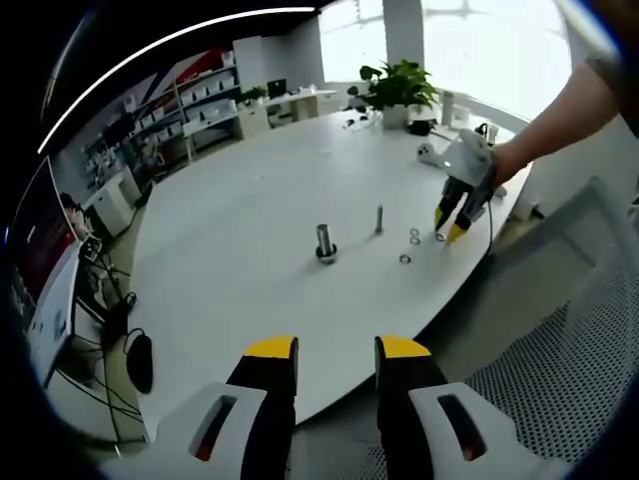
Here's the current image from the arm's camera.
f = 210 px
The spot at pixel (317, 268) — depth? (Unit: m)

0.348 m

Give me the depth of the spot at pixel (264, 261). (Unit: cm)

36.9 cm

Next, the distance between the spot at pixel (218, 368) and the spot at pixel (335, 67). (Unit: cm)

443.1 cm

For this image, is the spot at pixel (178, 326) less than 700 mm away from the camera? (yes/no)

yes

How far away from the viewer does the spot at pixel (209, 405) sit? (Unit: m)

0.045 m

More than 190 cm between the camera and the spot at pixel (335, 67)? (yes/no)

yes

